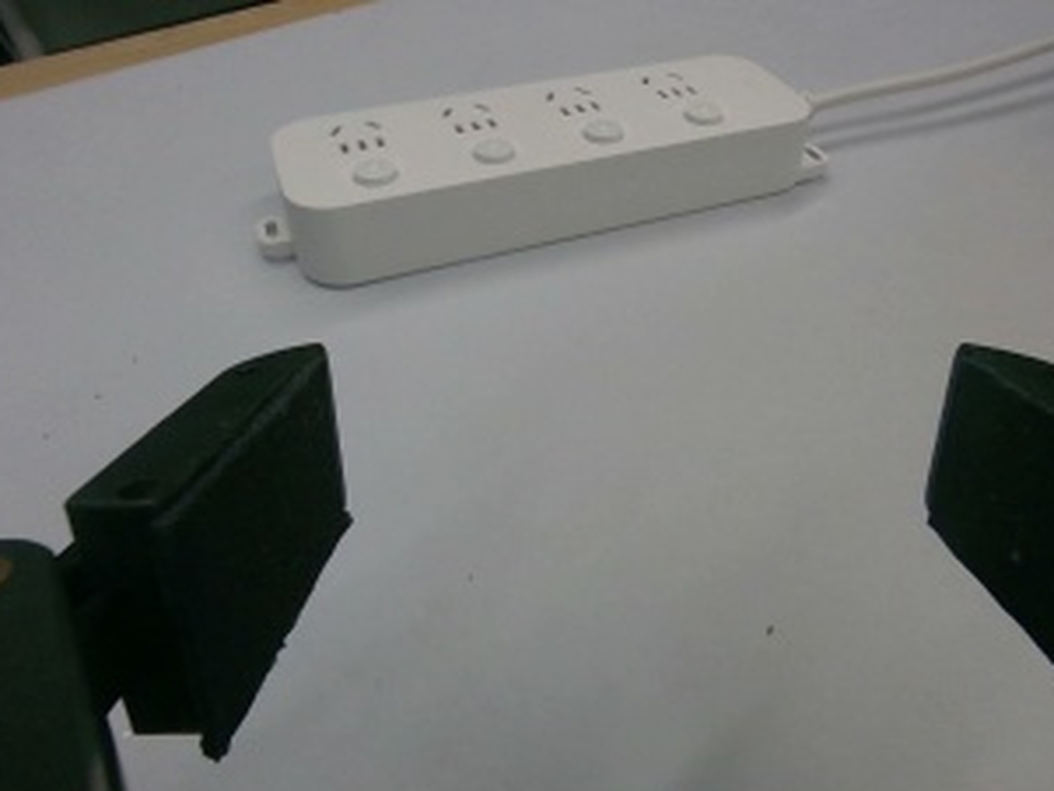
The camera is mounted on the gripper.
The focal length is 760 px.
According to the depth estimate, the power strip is 26.3 centimeters from the camera.
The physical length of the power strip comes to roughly 19.6 centimeters.
